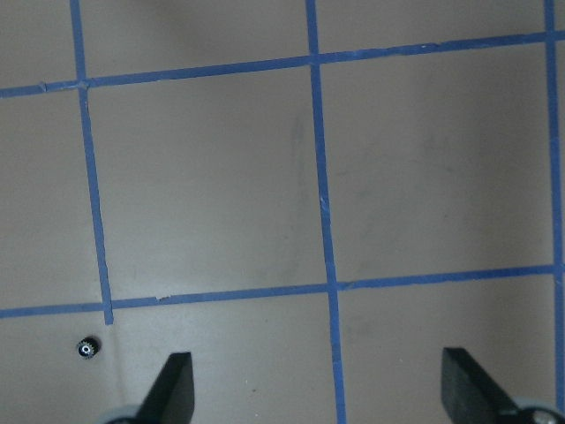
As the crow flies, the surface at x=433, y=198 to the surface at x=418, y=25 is 6.9 inches.
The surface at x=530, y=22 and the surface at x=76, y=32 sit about 18.1 inches from each other.
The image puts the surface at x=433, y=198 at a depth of 16.8 inches.
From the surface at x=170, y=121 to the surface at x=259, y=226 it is 5.6 inches.
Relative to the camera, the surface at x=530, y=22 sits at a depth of 16.0 inches.
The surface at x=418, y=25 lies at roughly 16.2 inches from the camera.
